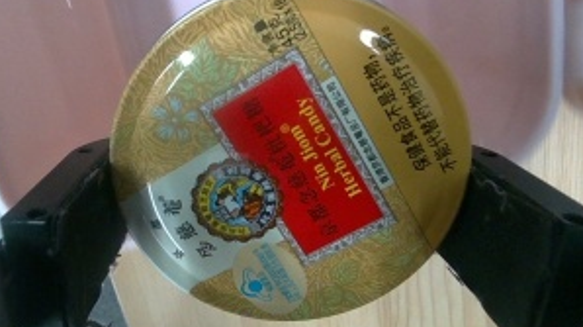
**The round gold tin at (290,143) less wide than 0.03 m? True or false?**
False.

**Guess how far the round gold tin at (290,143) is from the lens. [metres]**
0.080

